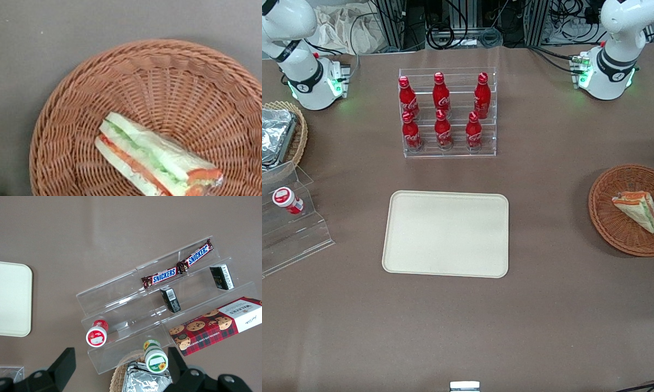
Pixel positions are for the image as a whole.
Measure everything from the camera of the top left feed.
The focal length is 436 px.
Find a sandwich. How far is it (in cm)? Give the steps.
Position in the image: (157, 162)
Endpoints: (141, 190), (168, 140)
Size in pixels = √((168 − 141)² + (190 − 140)²) = 57 px
Real size ≈ 6.1 cm
Distance from the camera = focal length × real size ÷ size in pixels = 436 × 6.1 ÷ 57 = 46.7 cm
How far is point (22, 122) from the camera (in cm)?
52.5
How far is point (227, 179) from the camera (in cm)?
52.8
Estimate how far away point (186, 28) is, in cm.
51.7
